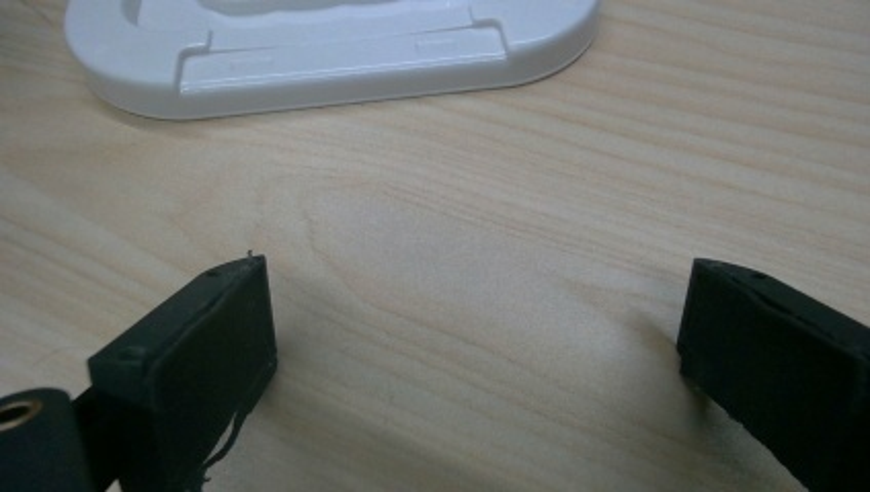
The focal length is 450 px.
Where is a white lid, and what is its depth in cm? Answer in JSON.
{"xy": [185, 58], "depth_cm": 12.8}
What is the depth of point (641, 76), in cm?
13.7
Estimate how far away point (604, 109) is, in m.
0.13
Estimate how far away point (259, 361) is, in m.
0.08
